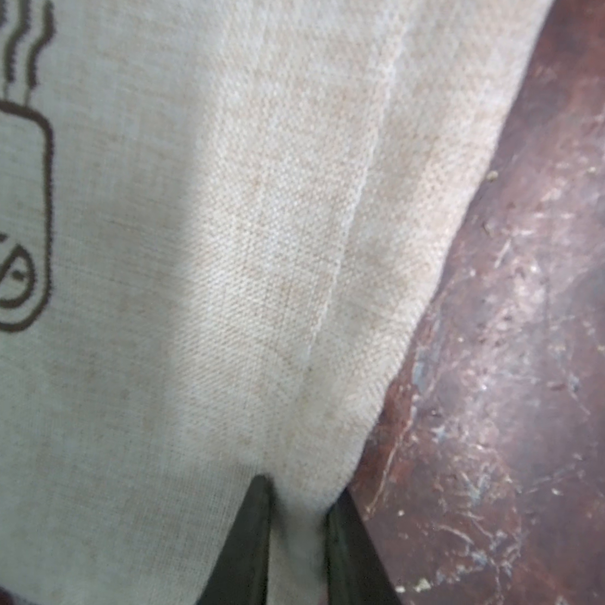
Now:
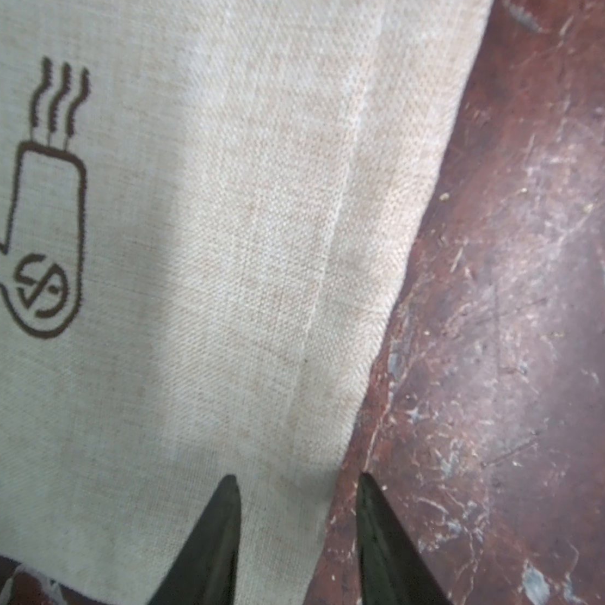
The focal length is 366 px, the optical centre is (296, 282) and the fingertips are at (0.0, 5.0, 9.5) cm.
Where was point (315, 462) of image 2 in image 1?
[309, 489]
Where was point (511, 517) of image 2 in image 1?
[545, 550]
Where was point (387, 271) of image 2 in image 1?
[416, 270]
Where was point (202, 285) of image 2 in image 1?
[194, 274]
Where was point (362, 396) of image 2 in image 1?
[375, 417]
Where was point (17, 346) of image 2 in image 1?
out of view
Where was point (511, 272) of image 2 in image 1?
[568, 271]
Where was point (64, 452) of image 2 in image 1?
[40, 459]
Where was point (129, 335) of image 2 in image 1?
[109, 330]
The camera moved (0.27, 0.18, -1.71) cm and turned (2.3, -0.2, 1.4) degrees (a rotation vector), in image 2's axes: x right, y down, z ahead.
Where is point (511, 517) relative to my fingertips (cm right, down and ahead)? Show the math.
Same point in image 1: (545, 550)
Lens distortion: small
With the camera's turn undone = (545, 550) rotated by (-2.3, 0.2, -1.4) degrees = (561, 567)
Parallax in x = 561 - 511 = 50 px
Pixels from centre = 561 - 296 = 265 px
Depth = (focal length · move right - pixels from centre · move ahead) / parallax = (366 · 0.27 - 265 · (-1.71)) / 50 = (98.82 - (-453.15)) / 50 = 551.97 / 50 = 11.0 cm
Right of the camera ≈ 6.5 cm
Down from the camera ≈ 6.6 cm
From the fingertips = (right, down, depth) - fingertips = (6.5, 6.6, 11.0) - (0.0, 5.0, 9.5) = (6.5, 1.6, 1.5) cm
Between the fingers? no
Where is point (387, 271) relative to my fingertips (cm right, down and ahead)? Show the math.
Same point in image 1: (416, 270)
Lens distortion: small
With the camera's turn undone = (416, 270) rotated by (-2.3, 0.2, -1.4) degrees = (417, 282)
Parallax in x = 417 - 387 = 30 px
Pixels from centre = 417 - 296 = 121 px
Depth = (focal length · move right - pixels from centre · move ahead) / parallax = (366 · 0.27 - 121 · (-1.71)) / 30 = (98.82 - (-206.91)) / 30 = 305.73 / 30 = 10.2 cm
Right of the camera = (x - centre x) · depth / focal length = (387 - 296) · 10.2 / 366 = 2.5 cm
Down from the camera = (y - centre y) · depth / focal length = (271 - 282) · 10.2 / 366 = -0.3 cm
From the fingertips = (right, down, depth) - fingertips = (2.5, -0.3, 10.2) - (0.0, 5.0, 9.5) = (2.5, -5.3, 0.7) cm
Between the fingers? no
